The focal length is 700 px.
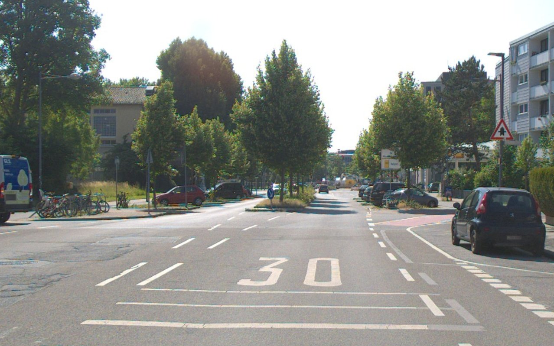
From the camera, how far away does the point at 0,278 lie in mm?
11707

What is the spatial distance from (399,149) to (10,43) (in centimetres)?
3293

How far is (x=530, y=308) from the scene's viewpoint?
8.49 metres

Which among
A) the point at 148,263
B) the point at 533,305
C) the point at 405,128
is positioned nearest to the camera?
the point at 533,305

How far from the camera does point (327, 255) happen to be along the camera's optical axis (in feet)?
49.0

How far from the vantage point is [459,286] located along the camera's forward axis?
10326mm

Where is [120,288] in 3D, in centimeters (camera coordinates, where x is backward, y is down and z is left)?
(-1025, 158, 224)

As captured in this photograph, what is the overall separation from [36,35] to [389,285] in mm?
49465

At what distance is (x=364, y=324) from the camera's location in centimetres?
755

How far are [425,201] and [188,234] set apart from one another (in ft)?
91.4

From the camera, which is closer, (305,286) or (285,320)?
(285,320)

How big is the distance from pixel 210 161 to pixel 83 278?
148ft

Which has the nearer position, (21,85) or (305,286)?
(305,286)

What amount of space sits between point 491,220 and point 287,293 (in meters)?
7.21

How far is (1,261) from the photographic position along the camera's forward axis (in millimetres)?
14156

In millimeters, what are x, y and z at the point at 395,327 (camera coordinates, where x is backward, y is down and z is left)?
(-7443, 1586, -1281)

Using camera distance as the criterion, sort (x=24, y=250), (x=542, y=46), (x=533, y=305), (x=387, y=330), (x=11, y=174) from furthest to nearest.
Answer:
1. (x=542, y=46)
2. (x=11, y=174)
3. (x=24, y=250)
4. (x=533, y=305)
5. (x=387, y=330)

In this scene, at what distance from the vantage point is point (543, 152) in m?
50.4

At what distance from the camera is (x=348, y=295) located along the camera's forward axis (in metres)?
9.55

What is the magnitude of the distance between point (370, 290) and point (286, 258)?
428cm

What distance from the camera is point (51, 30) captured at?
54907 millimetres

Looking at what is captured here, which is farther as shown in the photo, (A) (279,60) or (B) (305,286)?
(A) (279,60)

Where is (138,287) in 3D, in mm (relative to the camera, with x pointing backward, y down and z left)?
(-10308, 1587, 1999)
